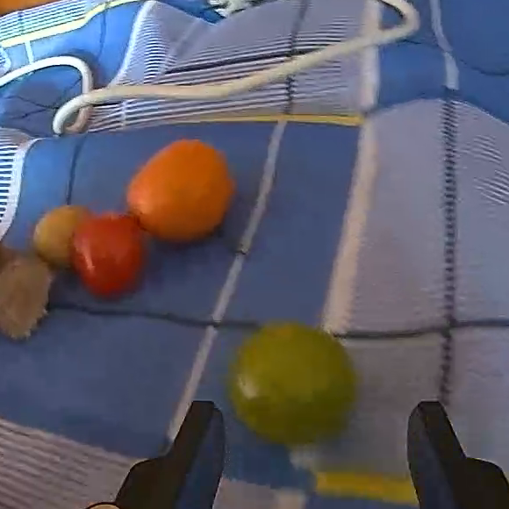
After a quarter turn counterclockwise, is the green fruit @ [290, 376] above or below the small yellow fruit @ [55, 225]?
above

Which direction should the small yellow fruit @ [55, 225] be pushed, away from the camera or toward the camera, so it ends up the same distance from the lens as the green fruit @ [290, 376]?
toward the camera

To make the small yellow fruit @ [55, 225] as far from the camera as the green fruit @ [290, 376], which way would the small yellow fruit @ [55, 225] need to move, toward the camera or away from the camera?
toward the camera

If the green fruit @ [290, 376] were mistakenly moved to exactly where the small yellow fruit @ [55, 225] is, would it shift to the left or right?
left

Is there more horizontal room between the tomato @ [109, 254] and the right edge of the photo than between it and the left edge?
yes

